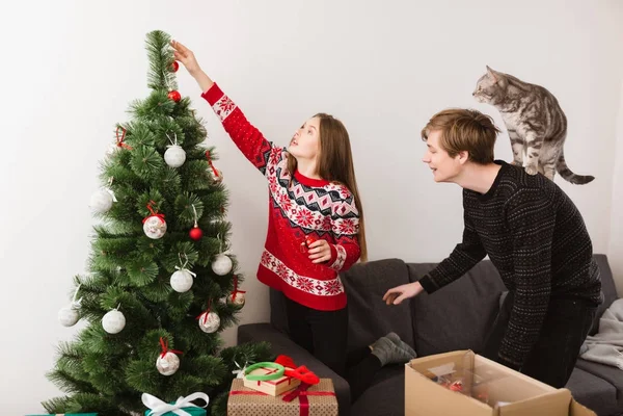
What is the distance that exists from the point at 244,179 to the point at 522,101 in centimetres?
169

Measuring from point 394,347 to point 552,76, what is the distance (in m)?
1.93

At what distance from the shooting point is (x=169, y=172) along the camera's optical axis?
1.72 metres

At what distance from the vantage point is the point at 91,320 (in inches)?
68.5

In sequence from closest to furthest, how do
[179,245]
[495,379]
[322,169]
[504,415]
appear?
[504,415] < [495,379] < [179,245] < [322,169]

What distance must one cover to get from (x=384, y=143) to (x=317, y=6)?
2.47ft

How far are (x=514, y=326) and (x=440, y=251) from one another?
1464 mm

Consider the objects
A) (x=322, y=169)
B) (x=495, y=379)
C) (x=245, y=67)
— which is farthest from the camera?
(x=245, y=67)

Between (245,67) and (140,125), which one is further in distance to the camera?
(245,67)

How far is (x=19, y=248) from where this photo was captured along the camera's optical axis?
85.9 inches

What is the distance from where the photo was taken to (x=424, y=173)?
3000 mm

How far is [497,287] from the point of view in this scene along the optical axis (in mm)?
2918

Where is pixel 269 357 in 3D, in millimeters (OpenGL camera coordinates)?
(-152, -540, -2006)

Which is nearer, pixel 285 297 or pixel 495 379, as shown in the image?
pixel 495 379

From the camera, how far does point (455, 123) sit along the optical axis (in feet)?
5.74

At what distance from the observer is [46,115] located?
218 centimetres

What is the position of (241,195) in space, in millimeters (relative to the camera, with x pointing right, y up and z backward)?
(-323, 60, -2551)

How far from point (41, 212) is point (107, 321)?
82cm

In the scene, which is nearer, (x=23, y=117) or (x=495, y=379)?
(x=495, y=379)

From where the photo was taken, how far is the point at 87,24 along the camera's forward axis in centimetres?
220

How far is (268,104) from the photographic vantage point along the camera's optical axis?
256 cm

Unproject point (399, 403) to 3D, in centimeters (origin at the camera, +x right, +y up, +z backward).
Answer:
(34, -75, -213)

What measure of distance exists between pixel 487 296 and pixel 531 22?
5.22 ft
